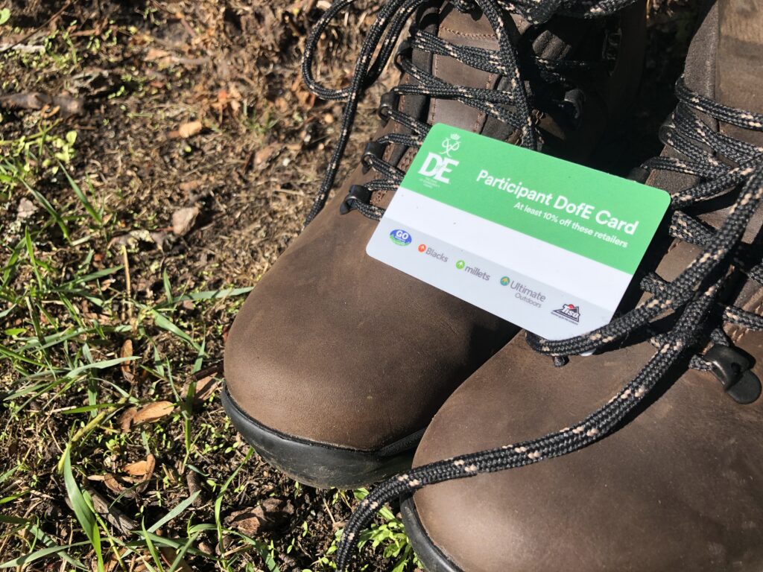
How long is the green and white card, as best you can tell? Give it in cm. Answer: 9 cm or so.
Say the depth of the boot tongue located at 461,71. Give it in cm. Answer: That's 39 cm.
